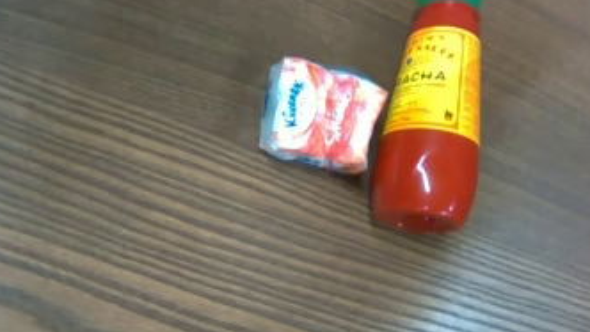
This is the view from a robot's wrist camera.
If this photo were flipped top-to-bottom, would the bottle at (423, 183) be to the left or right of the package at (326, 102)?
right
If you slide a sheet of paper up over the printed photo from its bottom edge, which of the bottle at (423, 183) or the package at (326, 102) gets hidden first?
the bottle
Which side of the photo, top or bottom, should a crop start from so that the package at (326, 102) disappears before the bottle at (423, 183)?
top
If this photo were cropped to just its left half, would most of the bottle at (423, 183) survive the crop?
no
